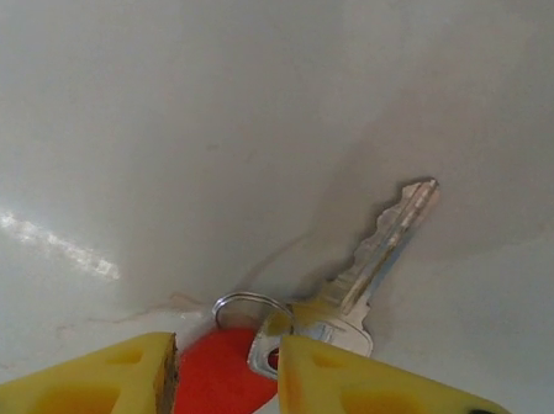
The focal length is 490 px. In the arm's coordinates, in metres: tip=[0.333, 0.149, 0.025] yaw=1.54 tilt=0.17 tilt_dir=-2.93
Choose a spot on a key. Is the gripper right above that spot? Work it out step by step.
Key: at (331, 314)
Where the gripper would land: (229, 324)
Gap right in the image ~ 0.021 m
Gap up in the image ~ 0.003 m
Image right, in the arm's axes = (cos(yaw), sin(yaw)) = (cos(1.54), sin(1.54)) = (0.031, 1.000)
Image up, in the arm's axes = (-sin(yaw), cos(yaw)) = (-1.000, 0.031)
Move = gap right * image right + gap up * image up = 0.021 * (0.031, 1.000) + 0.003 * (-1.000, 0.031) = (-0.002, 0.021) m
Goal = tip + move = (0.333, 0.149) + (-0.002, 0.021) = (0.331, 0.170) m
Distance to move = sqrt((-0.002)**2 + 0.021**2) = 0.021 m
Lined up (within 0.02 m)? 0.021 >= 0.02, so no
